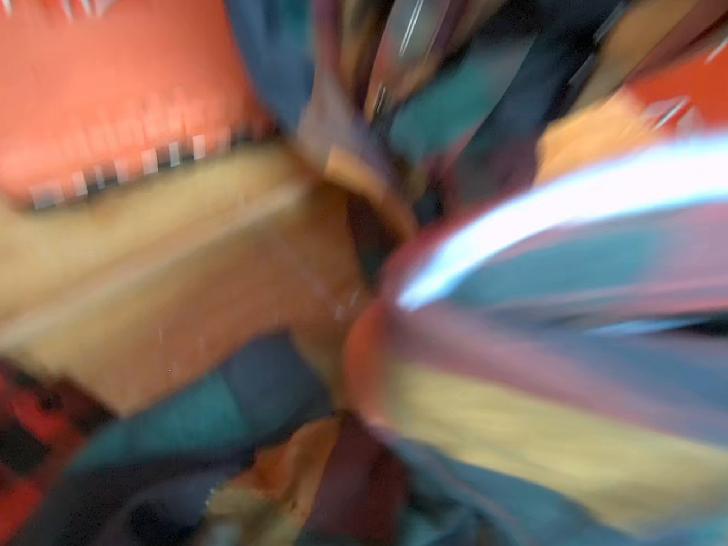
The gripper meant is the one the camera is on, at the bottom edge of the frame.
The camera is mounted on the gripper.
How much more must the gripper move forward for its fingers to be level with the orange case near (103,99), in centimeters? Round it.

Approx. 31 cm.

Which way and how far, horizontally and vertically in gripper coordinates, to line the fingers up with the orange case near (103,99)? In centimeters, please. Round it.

Go 22 cm left and 10 cm up.

